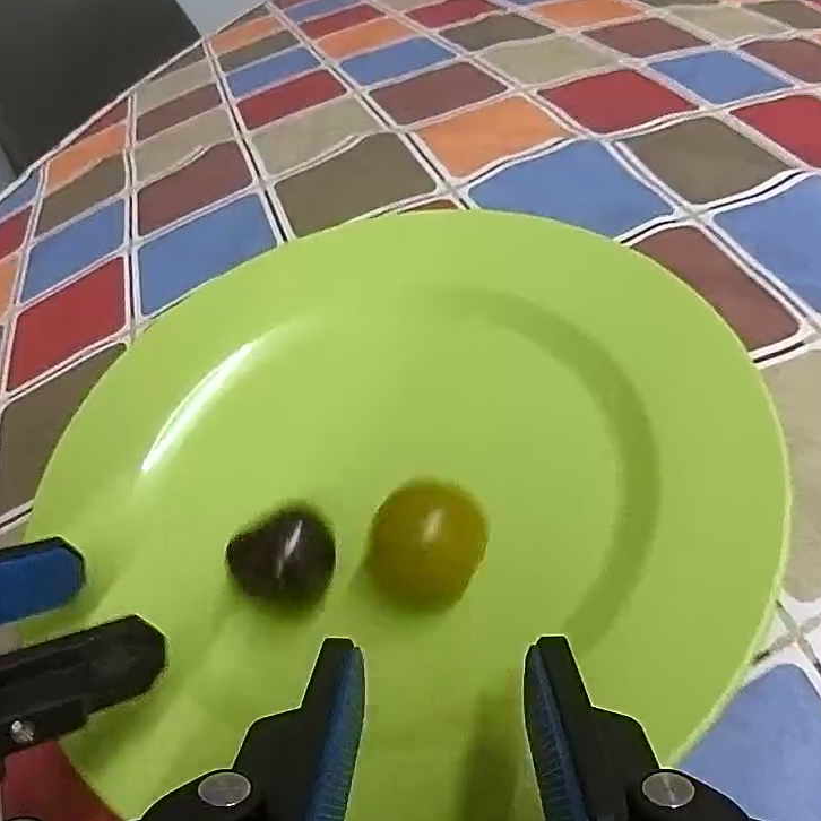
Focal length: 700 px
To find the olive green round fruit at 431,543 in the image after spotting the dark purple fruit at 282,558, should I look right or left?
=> right
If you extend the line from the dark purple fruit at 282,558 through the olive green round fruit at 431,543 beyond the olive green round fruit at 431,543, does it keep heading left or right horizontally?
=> right
